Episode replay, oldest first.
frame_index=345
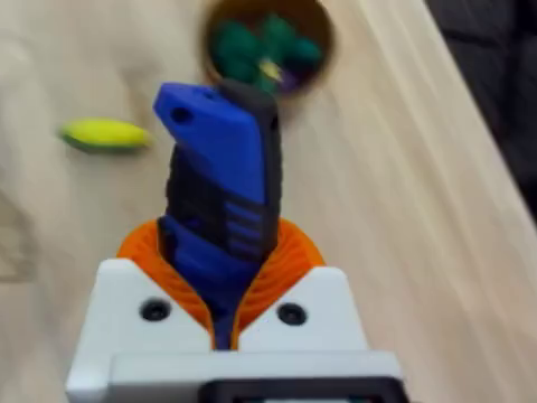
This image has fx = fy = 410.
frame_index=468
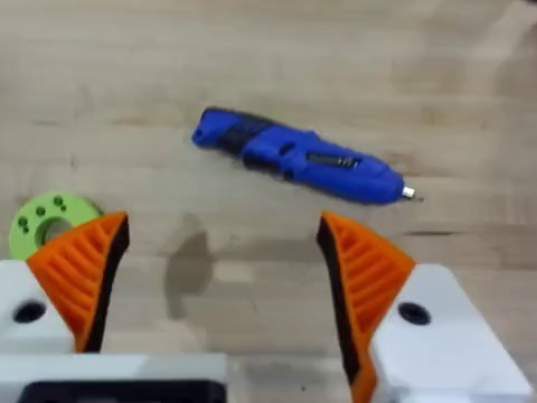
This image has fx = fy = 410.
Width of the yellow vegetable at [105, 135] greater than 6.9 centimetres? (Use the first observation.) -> no
